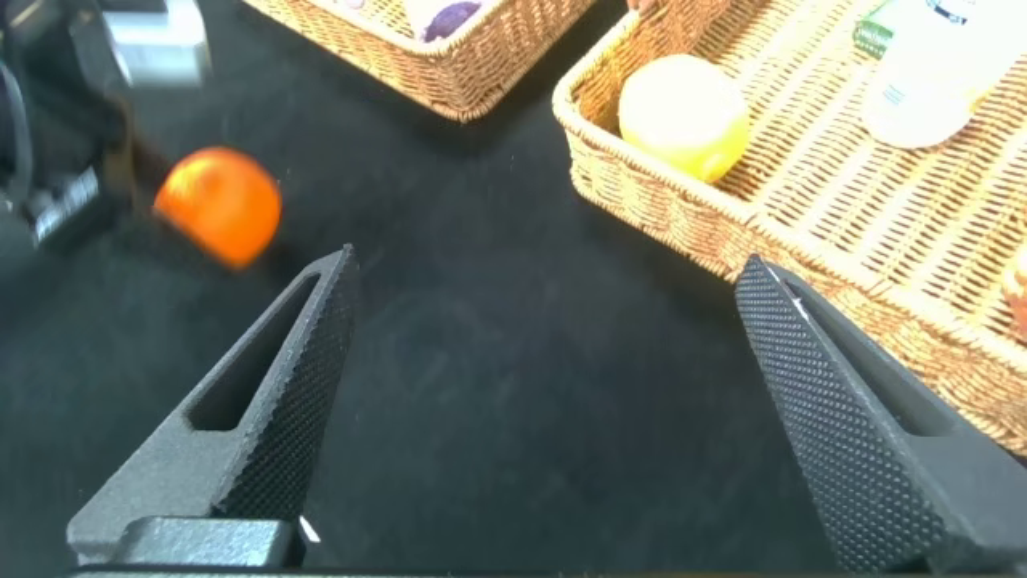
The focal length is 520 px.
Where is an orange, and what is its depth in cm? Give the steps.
Position in the image: (219, 199)
Endpoints: (194, 239), (255, 162)
Size in pixels = √((255 − 194)² + (239 − 162)²) = 98 px
Real size ≈ 6.0 cm
Distance = focal length × real size / size in pixels = 520 × 6.0 / 98 = 31.8 cm
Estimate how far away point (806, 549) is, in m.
0.223
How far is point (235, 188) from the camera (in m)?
0.315
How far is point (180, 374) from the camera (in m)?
0.363
